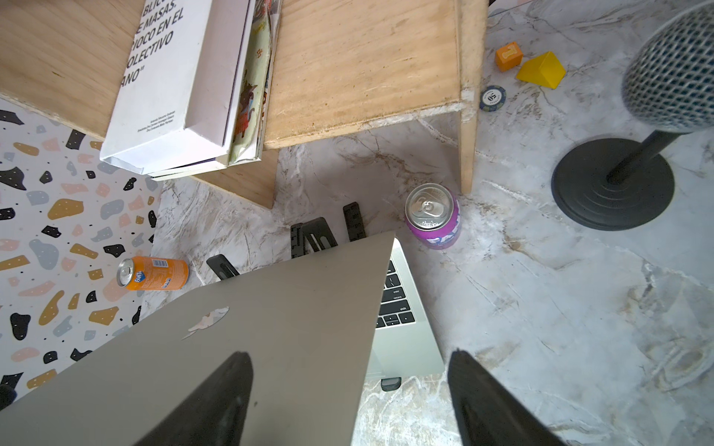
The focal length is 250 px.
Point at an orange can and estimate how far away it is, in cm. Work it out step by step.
Position in the image: (153, 273)
Edge pixels: (152, 257), (152, 290)
Size in the image = 290 − 257 = 33 px
True size ≈ 6.6 cm
Distance from the camera = focal length × true size / size in the image = 250 × 6.6 / 33 = 50.0 cm
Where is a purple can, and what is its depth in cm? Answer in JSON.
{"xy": [432, 216], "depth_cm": 28.5}
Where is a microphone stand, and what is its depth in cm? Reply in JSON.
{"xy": [612, 185], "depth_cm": 30.2}
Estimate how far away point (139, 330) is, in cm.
24.5
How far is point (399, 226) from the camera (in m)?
0.418
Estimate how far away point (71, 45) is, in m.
0.260
